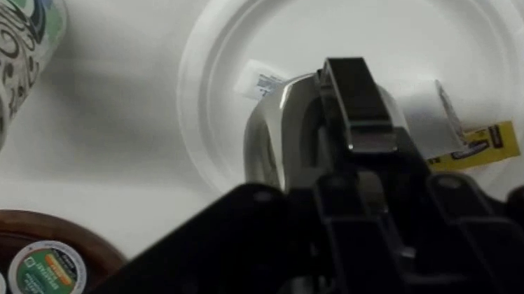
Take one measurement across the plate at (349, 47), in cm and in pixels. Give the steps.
Real size ≈ 21.6 cm
Opposite edges: (178, 79), (521, 17)
Apparent size = √((521 - 178)² + (79 - 17)²) = 349 px
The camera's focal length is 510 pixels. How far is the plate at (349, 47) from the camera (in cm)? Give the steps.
Depth = focal length · real size / apparent size = 510 · 21.6 / 349 = 31.6 cm
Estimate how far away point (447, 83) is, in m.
0.34
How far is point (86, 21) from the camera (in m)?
0.33
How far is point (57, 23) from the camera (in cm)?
30.4
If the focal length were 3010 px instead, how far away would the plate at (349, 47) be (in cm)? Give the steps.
Depth = focal length · real size / apparent size = 3010 · 21.6 / 349 = 186.3 cm
